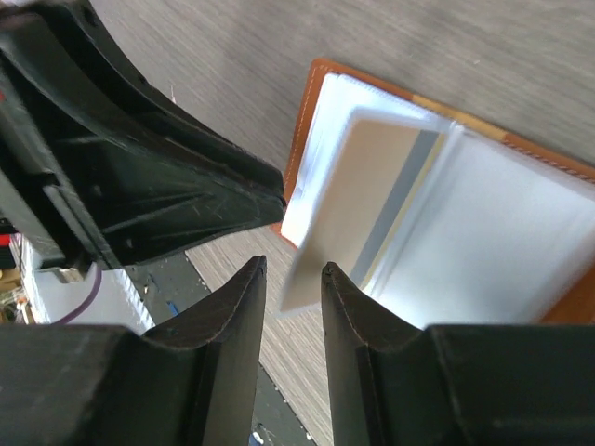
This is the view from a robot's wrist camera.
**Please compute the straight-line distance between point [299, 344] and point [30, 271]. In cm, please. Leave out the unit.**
77.9

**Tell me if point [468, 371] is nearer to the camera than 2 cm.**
no

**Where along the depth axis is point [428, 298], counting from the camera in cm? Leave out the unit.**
15.9

